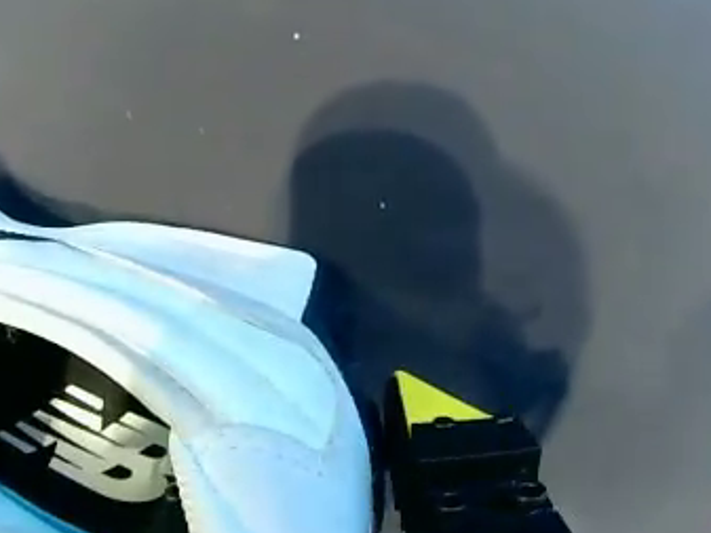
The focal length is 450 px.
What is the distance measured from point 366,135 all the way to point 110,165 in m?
0.096

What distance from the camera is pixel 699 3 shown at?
0.445 ft

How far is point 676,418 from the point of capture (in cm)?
15.3

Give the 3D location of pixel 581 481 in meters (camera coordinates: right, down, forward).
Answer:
(0.093, 0.094, 0.155)

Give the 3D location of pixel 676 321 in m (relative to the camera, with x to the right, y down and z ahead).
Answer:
(0.131, 0.028, 0.149)

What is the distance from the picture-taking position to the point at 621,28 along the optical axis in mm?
139

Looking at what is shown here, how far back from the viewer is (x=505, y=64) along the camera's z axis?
0.141 meters

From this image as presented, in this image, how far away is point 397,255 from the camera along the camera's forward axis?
148mm

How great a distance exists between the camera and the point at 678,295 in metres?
0.148

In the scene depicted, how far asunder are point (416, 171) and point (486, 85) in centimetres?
4.1

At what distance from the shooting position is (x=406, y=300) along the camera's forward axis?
14.9cm

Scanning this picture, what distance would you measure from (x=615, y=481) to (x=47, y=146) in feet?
0.912

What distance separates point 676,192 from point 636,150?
2.6 centimetres

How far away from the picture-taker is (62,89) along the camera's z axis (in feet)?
0.472

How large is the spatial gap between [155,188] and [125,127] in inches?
1.08

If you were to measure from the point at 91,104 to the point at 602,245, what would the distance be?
20.3cm

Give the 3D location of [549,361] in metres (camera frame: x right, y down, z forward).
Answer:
(0.070, 0.037, 0.151)

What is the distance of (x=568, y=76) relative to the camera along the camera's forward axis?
0.464ft
